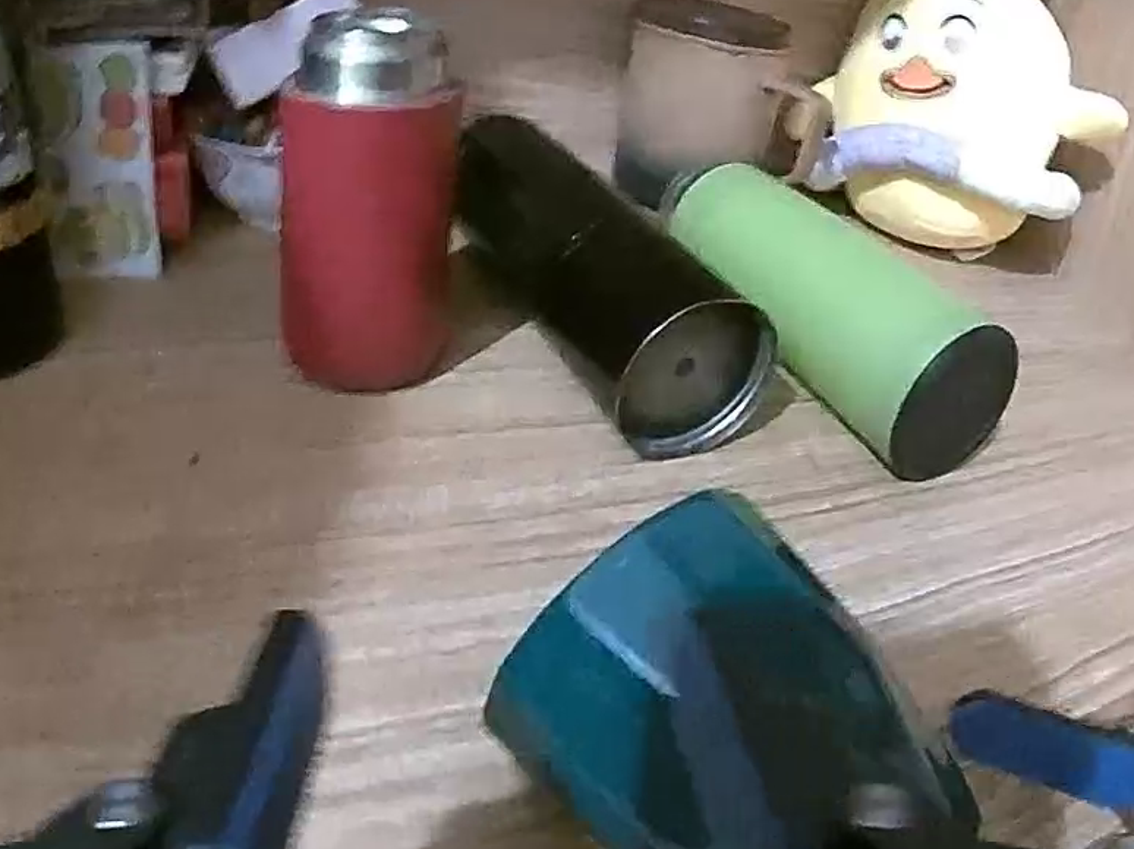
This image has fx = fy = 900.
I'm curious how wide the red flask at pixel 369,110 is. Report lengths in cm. 5.7 cm
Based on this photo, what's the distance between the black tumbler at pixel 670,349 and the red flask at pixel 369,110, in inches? It comes to 4.8 in.
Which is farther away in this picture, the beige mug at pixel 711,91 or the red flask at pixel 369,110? The beige mug lies farther out.
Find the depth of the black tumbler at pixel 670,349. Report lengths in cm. Maybe 29.1 cm.
